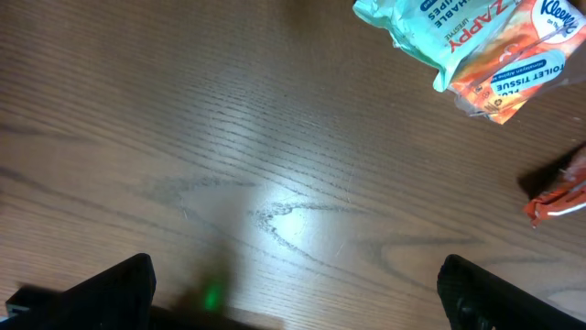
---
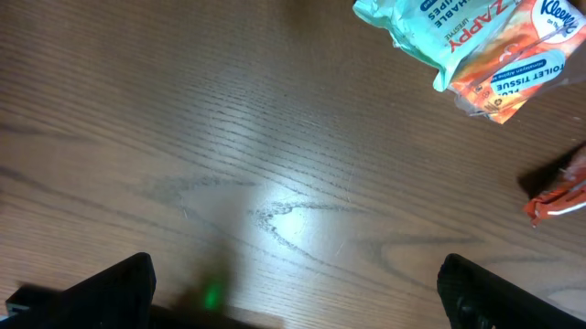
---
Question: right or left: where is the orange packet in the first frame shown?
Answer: Right.

